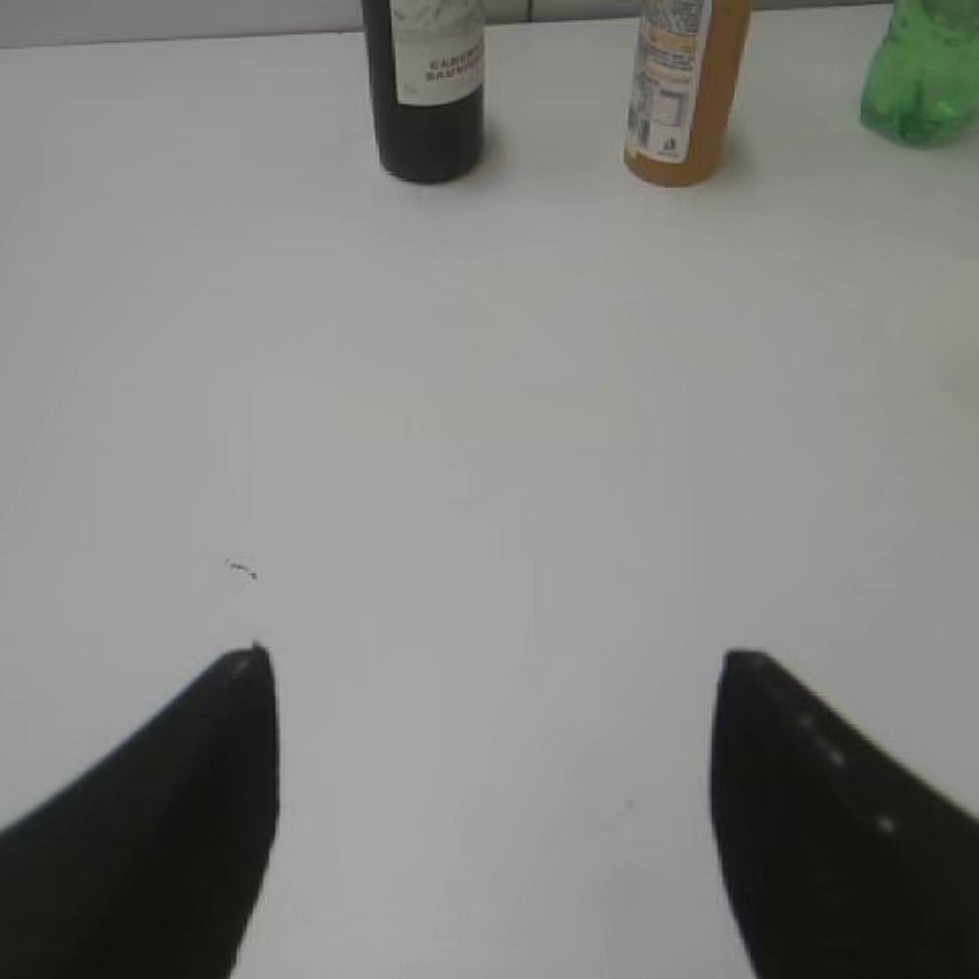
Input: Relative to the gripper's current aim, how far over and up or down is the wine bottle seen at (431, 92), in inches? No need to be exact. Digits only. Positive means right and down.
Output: [-1, -3]
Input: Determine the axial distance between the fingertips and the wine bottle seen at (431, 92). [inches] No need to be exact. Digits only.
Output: 17
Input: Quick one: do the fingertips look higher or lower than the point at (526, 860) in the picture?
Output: higher
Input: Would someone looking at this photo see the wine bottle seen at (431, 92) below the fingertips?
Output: no
